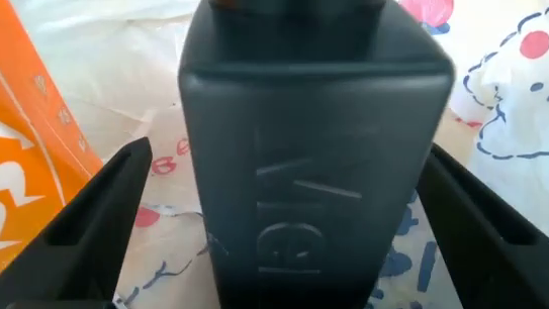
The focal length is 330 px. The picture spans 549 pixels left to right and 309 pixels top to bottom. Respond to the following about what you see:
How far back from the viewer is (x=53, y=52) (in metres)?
0.207

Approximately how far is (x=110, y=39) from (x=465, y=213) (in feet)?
0.740

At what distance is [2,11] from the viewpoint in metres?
0.080

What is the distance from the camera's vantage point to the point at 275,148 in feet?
0.167

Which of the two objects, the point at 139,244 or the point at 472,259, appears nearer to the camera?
the point at 472,259

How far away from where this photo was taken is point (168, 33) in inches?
9.65

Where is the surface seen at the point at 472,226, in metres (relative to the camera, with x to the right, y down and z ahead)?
(0.050, 0.019, 0.087)

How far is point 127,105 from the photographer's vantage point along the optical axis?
8.22 inches

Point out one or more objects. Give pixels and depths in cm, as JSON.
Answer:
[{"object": "small black bottle", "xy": [312, 171], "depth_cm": 5.4}]

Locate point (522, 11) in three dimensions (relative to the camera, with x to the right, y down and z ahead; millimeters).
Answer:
(101, -58, 142)

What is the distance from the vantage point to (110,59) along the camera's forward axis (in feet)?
0.720

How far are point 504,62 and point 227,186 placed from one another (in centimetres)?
14.9

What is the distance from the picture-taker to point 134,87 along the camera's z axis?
0.715 feet

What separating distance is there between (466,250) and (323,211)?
0.172 ft

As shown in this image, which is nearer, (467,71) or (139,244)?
(139,244)

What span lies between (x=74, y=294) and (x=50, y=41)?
20.1 centimetres

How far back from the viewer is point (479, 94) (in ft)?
0.505

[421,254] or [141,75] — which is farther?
[141,75]
